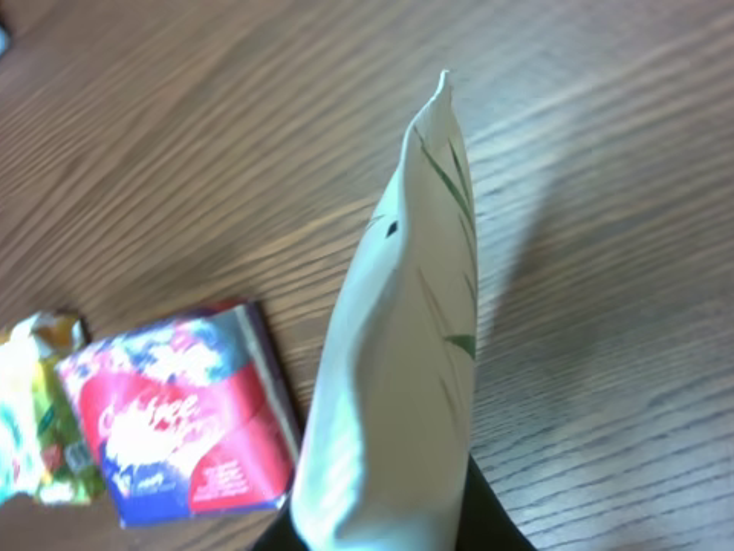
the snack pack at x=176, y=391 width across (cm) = 13.0
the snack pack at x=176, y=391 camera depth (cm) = 28.1
